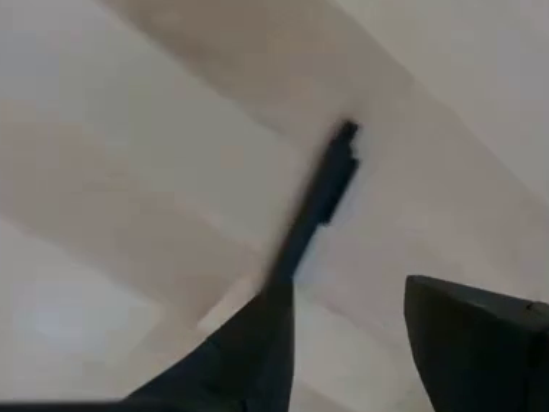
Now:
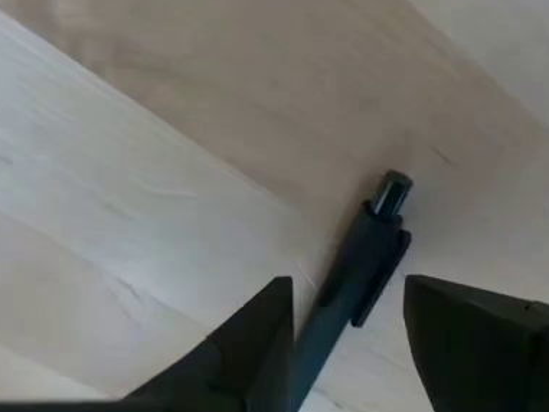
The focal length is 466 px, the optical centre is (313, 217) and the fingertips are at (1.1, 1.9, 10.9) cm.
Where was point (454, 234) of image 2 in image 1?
[386, 160]
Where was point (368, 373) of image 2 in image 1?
[332, 267]
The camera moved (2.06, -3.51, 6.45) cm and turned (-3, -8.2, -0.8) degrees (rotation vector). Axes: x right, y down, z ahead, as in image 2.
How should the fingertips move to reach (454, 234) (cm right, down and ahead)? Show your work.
Match in image 1: (386, 160)
Lens distortion: small
With the camera's turn undone = (386, 160) rotated by (3, 8.2, 0.8) degrees = (458, 134)
Shift in y = 134 - 234 = -100 px
Pixels from centre = 134 - 217 = -83 px
Depth = (focal length * move down - pixels from centre * move ahead) / shift = (466 * (-3.51) - (-83) * 6.45) / (-100) = (-1635.66 - (-535.35)) / (-100) = -1100.31 / (-100) = 11.0 cm
Right of the camera = (x - centre x) * depth / focal length = (454 - 313) * 11.0 / 466 = 3.3 cm
Down from the camera = (y - centre y) * depth / focal length = (234 - 217) * 11.0 / 466 = 0.4 cm
From the fingertips = (right, down, depth) - fingertips = (3.3, 0.4, 11.0) - (1.1, 1.9, 10.9) = (2.2, -1.5, 0.1) cm
Between the fingers? maybe
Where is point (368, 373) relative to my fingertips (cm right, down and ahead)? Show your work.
Match in image 1: (332, 267)
Lens distortion: small
With the camera's turn undone = (332, 267) rotated by (3, 8.2, 0.8) degrees = (399, 244)
Shift in y = 244 - 373 = -129 px
Pixels from centre = 244 - 217 = 27 px
Depth = (focal length * move down - pixels from centre * move ahead) / shift = (466 * (-3.51) - 27 * 6.45) / (-129) = (-1635.66 - 174.15) / (-129) = -1809.81 / (-129) = 14.0 cm
Right of the camera = (x - centre x) * depth / focal length = (368 - 313) * 14.0 / 466 = 1.7 cm
Down from the camera = (y - centre y) * depth / focal length = (373 - 217) * 14.0 / 466 = 4.7 cm
From the fingertips = (right, down, depth) - fingertips = (1.7, 4.7, 14.0) - (1.1, 1.9, 10.9) = (0.6, 2.8, 3.1) cm
Between the fingers? no
